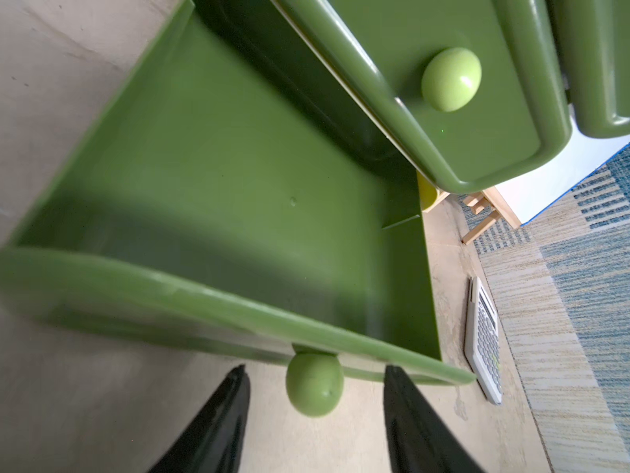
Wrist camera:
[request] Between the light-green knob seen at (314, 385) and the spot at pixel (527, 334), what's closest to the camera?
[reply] light-green knob seen at (314, 385)
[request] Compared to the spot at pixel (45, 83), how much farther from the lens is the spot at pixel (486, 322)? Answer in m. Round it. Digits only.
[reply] 0.28
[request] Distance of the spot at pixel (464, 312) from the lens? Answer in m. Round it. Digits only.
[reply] 0.37
